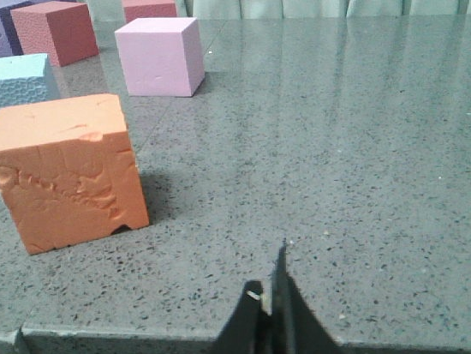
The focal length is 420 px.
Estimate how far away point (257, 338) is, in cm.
8.6
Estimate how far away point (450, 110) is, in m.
0.362
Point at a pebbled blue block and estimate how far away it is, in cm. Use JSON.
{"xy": [21, 79], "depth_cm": 28.4}
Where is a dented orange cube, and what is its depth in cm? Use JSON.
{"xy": [69, 171], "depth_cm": 20.7}
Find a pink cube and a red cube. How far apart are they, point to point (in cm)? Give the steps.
Pink cube: pixel (158, 56), depth: about 39.0 cm
Red cube: pixel (56, 29), depth: about 48.8 cm
Difference in the image plane: about 15.4 cm
Depth difference = 48.8 - 39.0 = 9.8 cm
Distance = sqrt(difference in the image plane^2 + depth difference^2) = sqrt(15.4^2 + 9.8^2) = 18.3 cm
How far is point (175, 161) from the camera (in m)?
0.302
